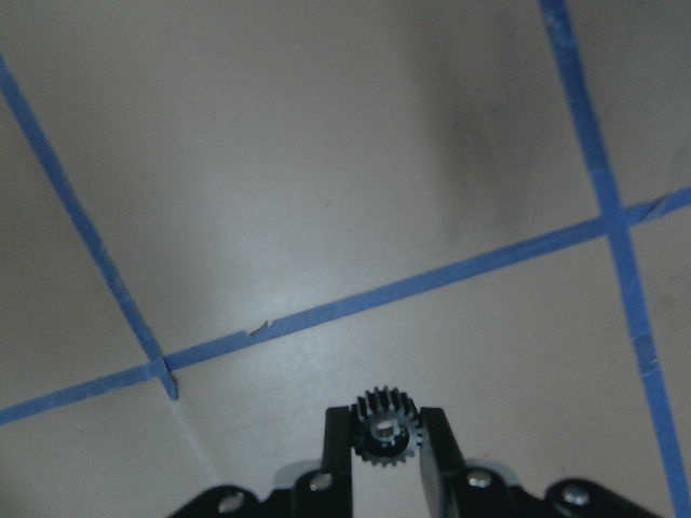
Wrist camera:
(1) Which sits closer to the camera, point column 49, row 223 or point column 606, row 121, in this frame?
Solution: Point column 606, row 121.
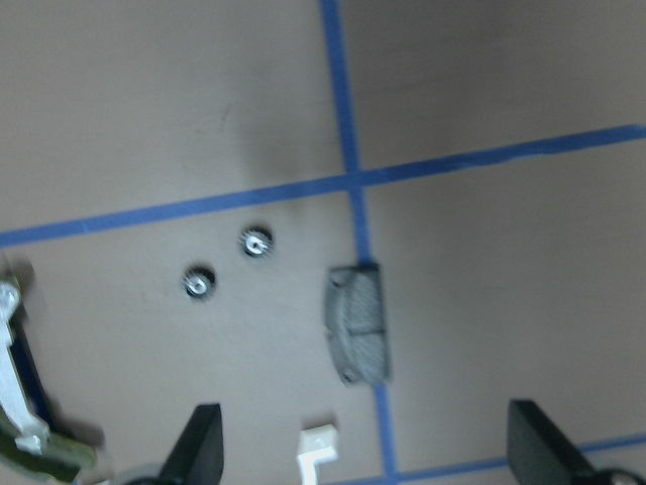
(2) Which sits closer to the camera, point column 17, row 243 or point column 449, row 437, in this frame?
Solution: Point column 17, row 243.
